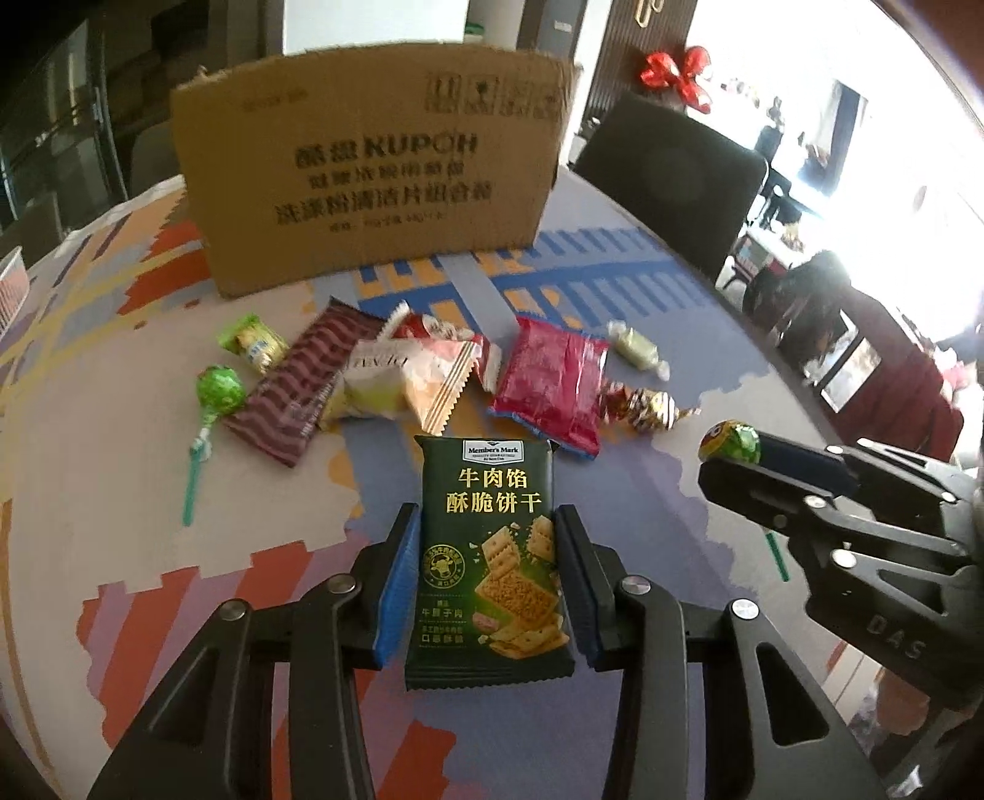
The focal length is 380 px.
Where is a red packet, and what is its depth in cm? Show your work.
Pixel: (551, 387)
Opposite edges: (503, 370), (600, 400)
Size in pixels = sqrt((600 - 503)**2 + (400 - 370)**2) = 102 px
Physical size ~ 4.9 cm
Distance from the camera = focal length * physical size / size in pixels = 380 * 4.9 / 102 = 18.3 cm
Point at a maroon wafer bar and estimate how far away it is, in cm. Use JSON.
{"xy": [301, 387], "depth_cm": 16.3}
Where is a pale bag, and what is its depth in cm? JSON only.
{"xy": [405, 380], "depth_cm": 14.1}
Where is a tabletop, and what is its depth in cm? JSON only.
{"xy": [689, 333], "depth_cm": 24.1}
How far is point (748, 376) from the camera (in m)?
0.229
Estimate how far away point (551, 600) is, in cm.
10.6
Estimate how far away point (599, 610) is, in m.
0.073
